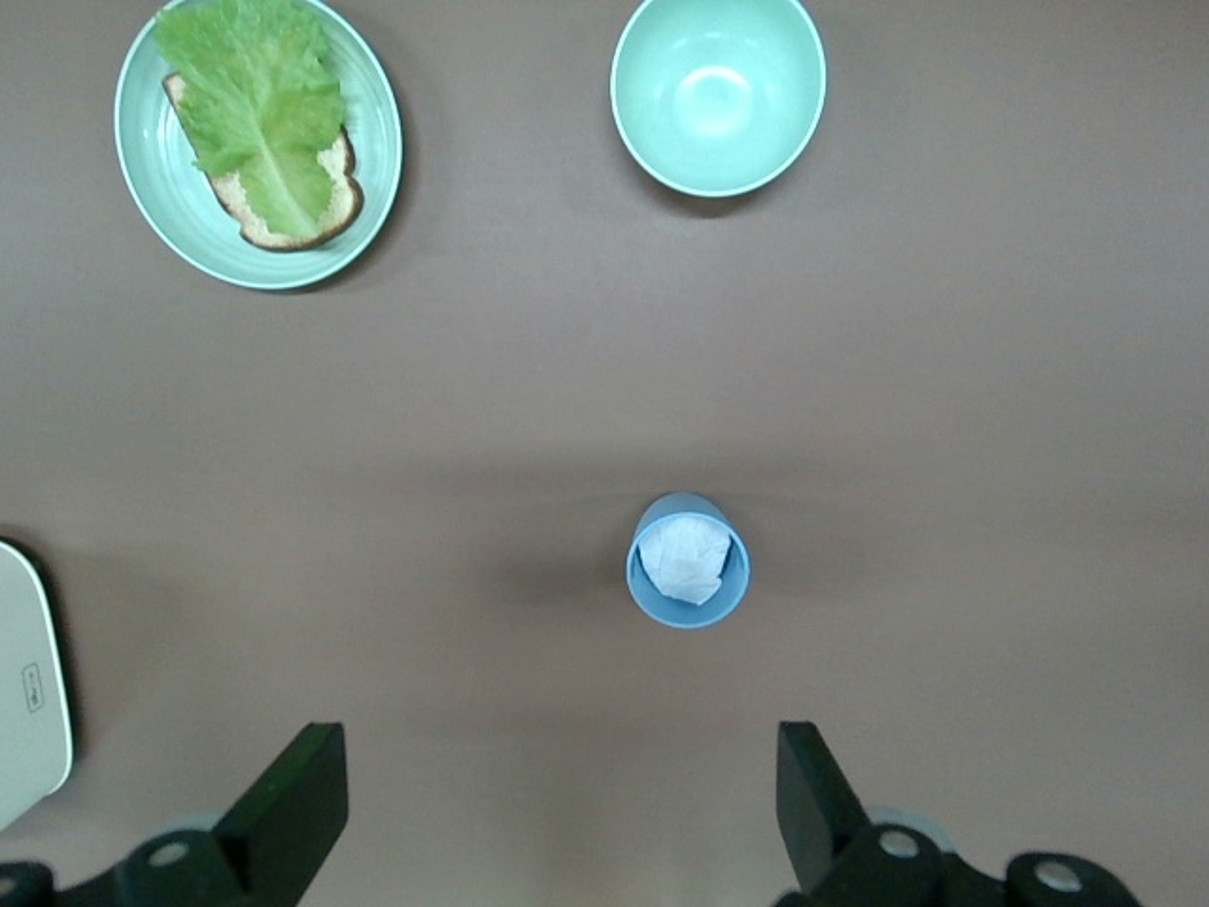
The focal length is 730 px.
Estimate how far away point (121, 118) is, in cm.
50.7
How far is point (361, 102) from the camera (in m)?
0.509
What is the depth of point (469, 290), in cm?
54.2
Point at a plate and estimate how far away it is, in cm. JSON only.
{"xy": [170, 189], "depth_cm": 52.3}
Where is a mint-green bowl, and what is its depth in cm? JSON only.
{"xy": [720, 80], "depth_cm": 49.9}
